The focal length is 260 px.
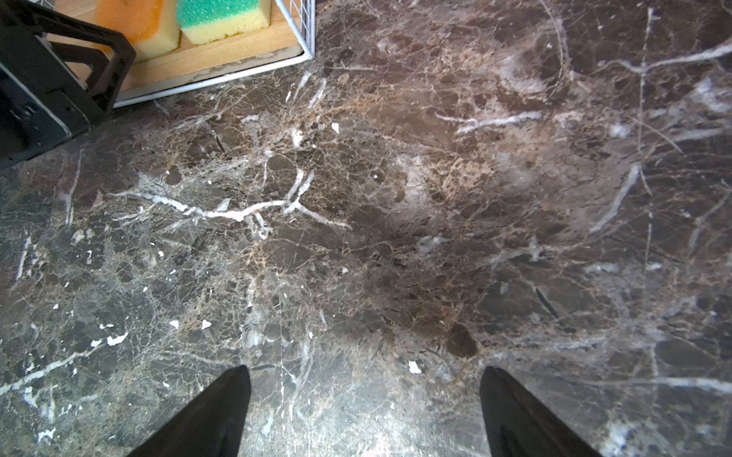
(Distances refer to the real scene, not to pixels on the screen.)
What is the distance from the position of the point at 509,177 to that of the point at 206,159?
226mm

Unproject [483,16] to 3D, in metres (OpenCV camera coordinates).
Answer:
(0.081, -0.138, 0.173)

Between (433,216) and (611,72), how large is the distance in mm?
127

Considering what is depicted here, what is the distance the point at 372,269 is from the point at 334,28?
178mm

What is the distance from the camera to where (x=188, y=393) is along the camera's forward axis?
18.3 centimetres

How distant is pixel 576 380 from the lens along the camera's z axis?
0.131 meters

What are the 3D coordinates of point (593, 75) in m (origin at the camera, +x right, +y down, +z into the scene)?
(0.135, -0.089, 0.151)

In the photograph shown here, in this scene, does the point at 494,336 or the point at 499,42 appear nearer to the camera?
the point at 494,336

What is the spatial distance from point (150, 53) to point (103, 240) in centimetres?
15.6

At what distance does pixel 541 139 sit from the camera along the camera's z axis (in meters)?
0.152

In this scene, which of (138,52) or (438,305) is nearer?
(438,305)

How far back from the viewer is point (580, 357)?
132 mm

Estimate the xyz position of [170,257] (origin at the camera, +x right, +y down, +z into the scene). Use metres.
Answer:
(-0.153, 0.016, 0.205)

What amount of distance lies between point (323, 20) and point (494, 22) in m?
0.126

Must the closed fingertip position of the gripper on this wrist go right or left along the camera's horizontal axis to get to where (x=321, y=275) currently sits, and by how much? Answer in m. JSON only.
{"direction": "left", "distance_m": 0.027}

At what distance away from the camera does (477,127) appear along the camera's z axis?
163 millimetres

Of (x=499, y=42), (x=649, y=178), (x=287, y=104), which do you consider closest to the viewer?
(x=649, y=178)

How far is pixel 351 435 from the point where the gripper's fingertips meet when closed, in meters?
0.084

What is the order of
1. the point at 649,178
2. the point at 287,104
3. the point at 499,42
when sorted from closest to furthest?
the point at 649,178, the point at 499,42, the point at 287,104

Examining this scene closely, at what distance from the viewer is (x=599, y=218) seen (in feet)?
0.457

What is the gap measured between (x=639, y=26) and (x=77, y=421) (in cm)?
46.4

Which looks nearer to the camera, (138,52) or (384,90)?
(384,90)

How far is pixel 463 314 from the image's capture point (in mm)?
148

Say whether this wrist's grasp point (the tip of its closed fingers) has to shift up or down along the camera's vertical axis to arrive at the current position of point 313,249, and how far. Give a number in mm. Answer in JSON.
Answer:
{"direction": "up", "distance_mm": 42}

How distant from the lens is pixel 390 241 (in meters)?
0.165

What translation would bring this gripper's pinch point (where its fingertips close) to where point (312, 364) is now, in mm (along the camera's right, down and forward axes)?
(-31, 27, 71)

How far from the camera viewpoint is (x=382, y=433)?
0.489 ft
